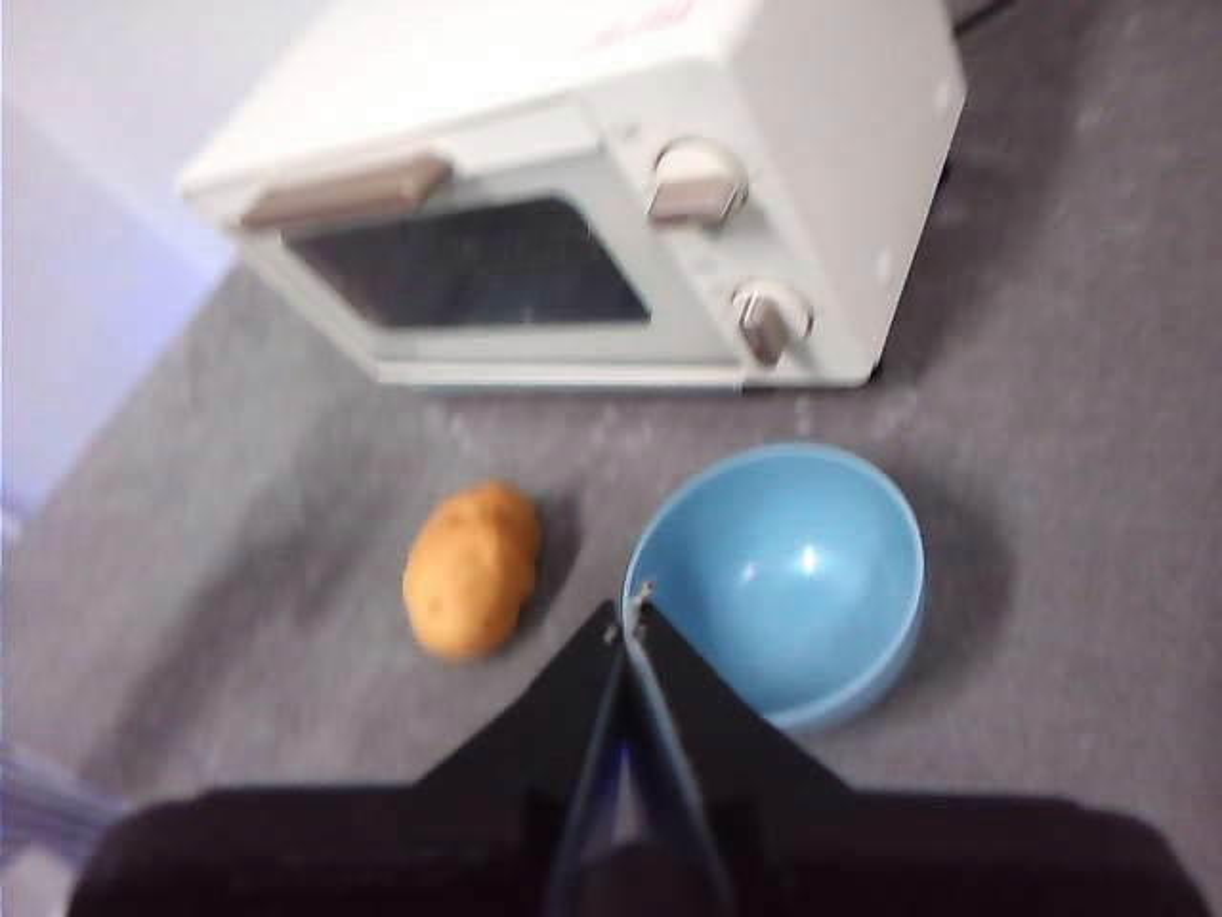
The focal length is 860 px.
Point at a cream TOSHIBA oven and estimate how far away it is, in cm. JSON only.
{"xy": [499, 191], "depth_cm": 38.1}
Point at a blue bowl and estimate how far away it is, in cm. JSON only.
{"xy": [783, 558], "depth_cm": 38.8}
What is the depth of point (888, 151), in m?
0.39
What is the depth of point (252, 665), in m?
0.54
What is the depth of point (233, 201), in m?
0.47
